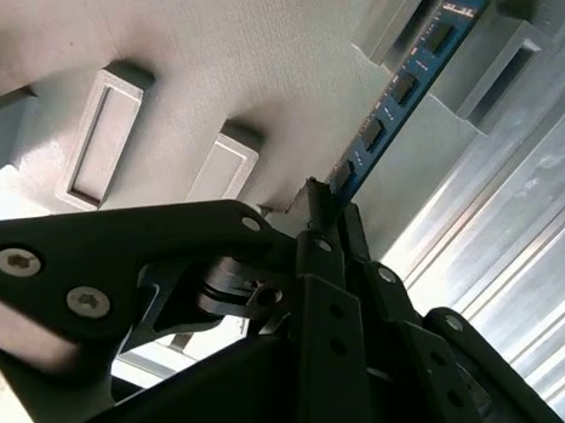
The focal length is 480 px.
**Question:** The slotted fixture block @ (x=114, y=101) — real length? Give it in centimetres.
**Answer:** 6.2 centimeters

